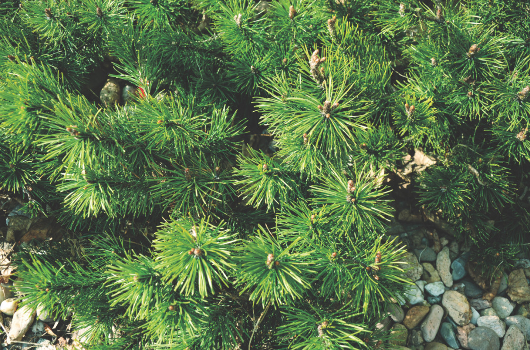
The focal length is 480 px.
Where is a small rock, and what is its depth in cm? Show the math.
Position in the image: (444, 266)
Opposite edges: (444, 247), (446, 286)
Apparent size = √((446 − 444)² + (286 − 247)²) = 39 px
Physical size ≈ 4.6 cm
Depth = focal length × physical size / apparent size = 480 × 4.6 / 39 = 56.6 cm
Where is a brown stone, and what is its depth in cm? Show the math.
Position in the image: (484, 279)
Opposite edges: (467, 261), (497, 293)
Apparent size = √((497 − 467)² + (293 − 261)²) = 44 px
Physical size ≈ 5.0 cm
Depth = focal length × physical size / apparent size = 480 × 5.0 / 44 = 54.5 cm
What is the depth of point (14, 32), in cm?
48.7
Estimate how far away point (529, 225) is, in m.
0.542
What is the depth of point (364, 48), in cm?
50.1
